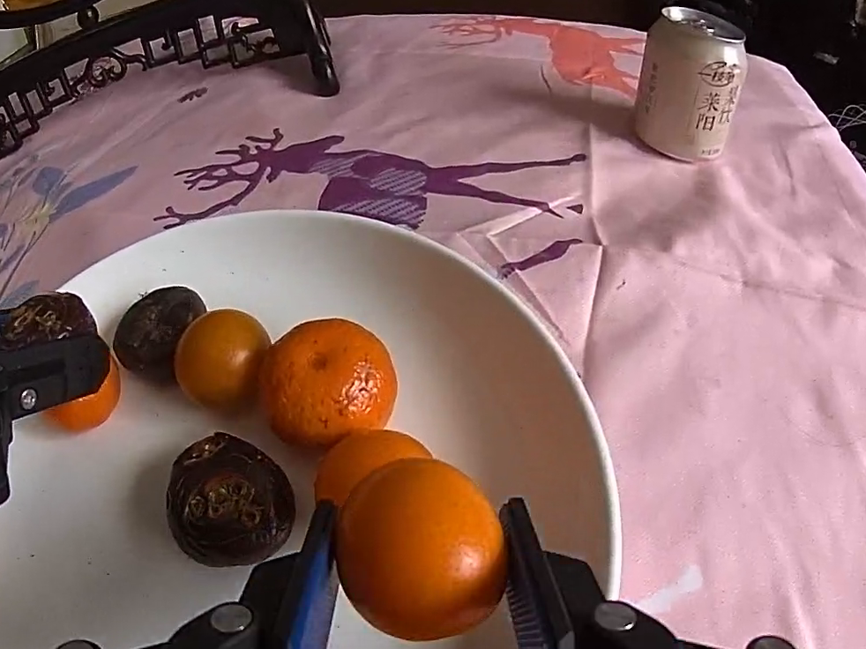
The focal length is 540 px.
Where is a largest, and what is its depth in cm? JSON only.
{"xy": [327, 381], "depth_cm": 16.3}
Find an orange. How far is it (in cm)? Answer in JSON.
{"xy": [424, 548], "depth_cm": 9.7}
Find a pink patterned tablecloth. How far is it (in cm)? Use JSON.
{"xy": [786, 376], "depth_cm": 19.3}
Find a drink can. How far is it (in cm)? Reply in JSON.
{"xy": [693, 85], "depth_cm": 24.9}
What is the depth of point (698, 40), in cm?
23.1
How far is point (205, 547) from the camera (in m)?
0.151
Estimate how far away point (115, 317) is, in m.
0.209
